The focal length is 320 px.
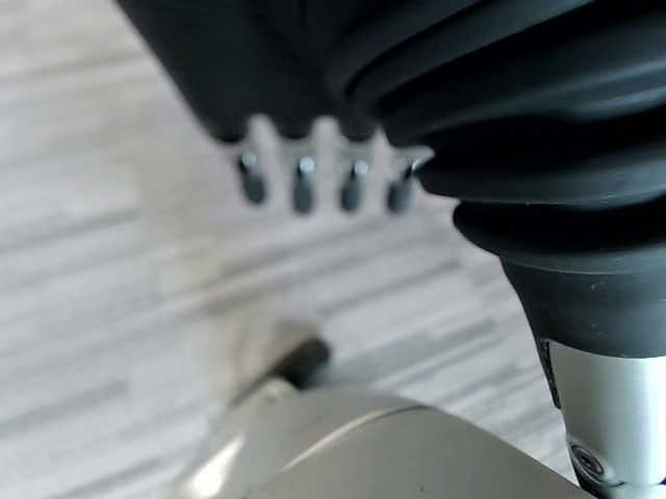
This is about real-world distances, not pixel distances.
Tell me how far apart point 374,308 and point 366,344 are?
0.068 m

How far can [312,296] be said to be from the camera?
59.0 centimetres

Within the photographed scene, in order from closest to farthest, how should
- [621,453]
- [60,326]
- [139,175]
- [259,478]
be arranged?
[621,453], [259,478], [60,326], [139,175]

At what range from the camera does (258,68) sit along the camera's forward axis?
94mm

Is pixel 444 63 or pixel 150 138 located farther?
pixel 150 138

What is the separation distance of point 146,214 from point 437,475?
0.610 metres

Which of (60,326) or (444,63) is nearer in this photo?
(444,63)

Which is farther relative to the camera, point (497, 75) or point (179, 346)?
point (179, 346)

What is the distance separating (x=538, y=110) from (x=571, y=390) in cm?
9.1

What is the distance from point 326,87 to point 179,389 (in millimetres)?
544

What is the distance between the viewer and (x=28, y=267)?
1.727 ft

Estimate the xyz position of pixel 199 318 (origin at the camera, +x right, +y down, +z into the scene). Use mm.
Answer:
(-236, 85, 546)

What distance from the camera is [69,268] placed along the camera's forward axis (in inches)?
21.10

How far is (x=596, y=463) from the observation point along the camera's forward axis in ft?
0.387

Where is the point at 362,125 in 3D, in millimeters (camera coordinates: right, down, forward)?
(8, -52, 118)

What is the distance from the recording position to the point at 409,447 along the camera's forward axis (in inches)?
6.82

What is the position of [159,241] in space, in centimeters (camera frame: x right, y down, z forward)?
(-31.6, -4.6, 57.2)

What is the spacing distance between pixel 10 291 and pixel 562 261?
2.364 feet

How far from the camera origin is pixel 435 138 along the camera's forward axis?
8.2 cm

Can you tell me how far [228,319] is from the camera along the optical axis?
554 mm

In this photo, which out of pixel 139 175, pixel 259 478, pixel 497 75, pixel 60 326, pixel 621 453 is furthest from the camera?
pixel 139 175

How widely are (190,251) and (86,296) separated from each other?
172mm

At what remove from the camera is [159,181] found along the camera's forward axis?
0.602 m
